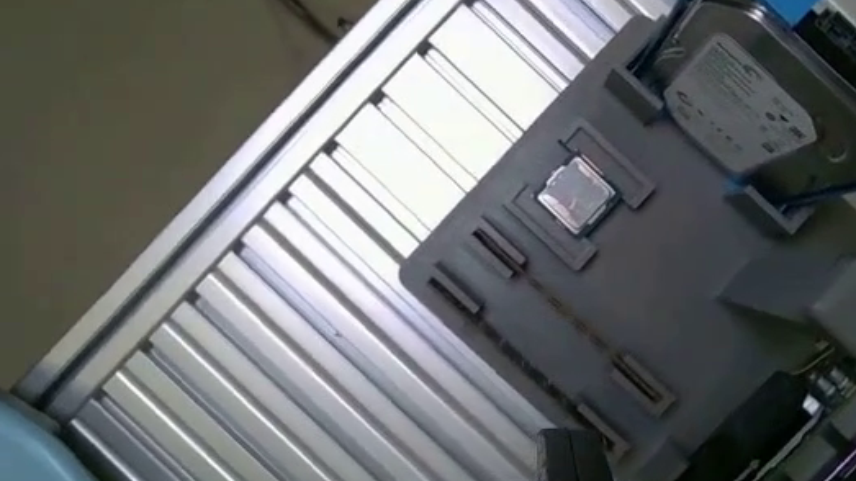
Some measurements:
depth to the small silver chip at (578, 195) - 35.4 centimetres
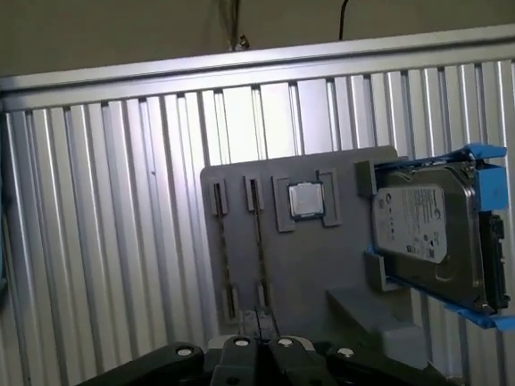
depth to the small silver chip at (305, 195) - 35.3 centimetres
